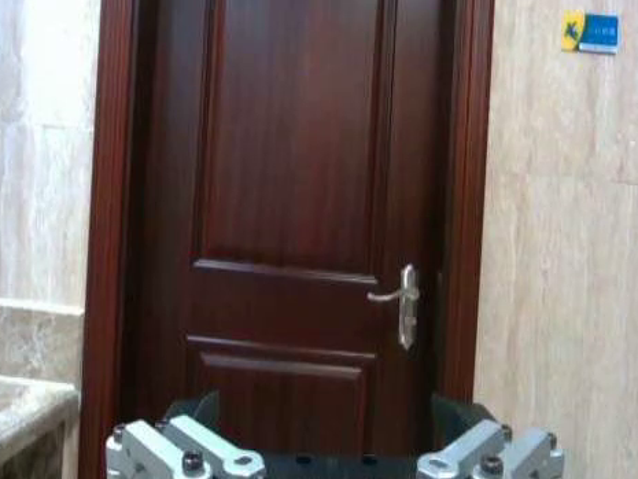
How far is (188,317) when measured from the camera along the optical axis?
1009mm

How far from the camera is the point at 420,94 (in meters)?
1.054

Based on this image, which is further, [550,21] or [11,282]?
[550,21]

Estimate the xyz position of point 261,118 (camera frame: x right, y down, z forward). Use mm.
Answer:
(-133, -210, 1034)

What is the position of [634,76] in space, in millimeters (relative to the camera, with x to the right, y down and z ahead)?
(687, -266, 981)

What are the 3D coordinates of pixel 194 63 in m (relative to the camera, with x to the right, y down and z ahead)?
(-0.289, -0.305, 1.026)

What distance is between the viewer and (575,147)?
3.180 feet

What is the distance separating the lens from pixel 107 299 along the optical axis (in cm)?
88.8

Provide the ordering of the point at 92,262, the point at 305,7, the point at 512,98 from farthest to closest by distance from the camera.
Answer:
the point at 305,7 > the point at 512,98 > the point at 92,262

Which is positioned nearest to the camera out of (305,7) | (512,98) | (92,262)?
(92,262)

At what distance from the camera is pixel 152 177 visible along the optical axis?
1.011 meters

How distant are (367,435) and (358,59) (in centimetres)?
66.5

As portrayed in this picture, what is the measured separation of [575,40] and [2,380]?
1.326 metres

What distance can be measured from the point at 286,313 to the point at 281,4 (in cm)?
54.4

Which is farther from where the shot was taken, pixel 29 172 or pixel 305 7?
pixel 305 7

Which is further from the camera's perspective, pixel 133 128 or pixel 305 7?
pixel 305 7

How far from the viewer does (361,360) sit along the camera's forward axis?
1031 mm

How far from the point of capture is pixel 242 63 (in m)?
1.035

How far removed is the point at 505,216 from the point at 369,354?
37.8cm

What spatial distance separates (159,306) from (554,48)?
977 millimetres

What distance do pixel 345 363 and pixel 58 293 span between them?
0.639 meters

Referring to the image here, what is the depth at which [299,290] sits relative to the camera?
3.374 feet

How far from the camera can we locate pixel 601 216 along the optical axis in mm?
967
